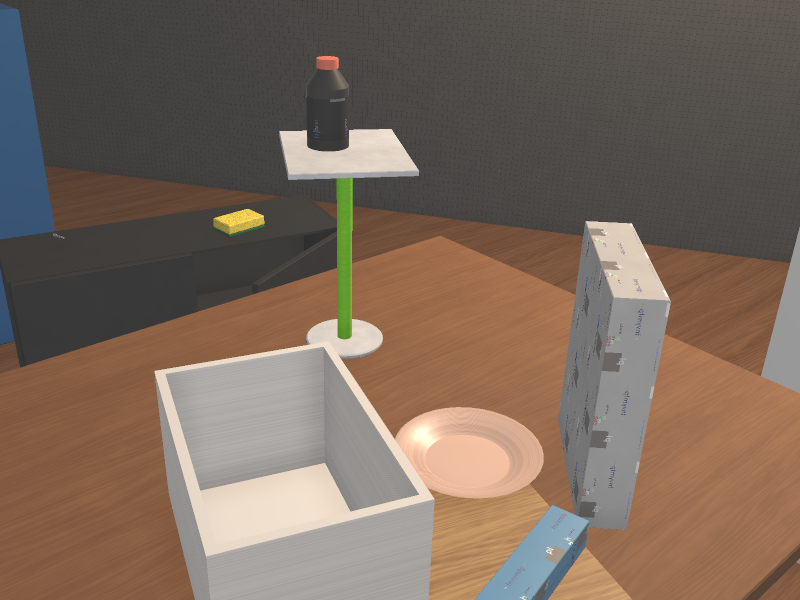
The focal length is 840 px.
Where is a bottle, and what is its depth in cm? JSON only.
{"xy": [327, 107], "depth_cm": 115.6}
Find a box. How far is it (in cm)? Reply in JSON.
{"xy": [610, 371], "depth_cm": 86.6}
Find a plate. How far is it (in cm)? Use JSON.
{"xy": [471, 452], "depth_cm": 107.3}
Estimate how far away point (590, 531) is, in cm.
95.4
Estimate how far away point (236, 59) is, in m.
3.648
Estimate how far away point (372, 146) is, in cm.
121.3
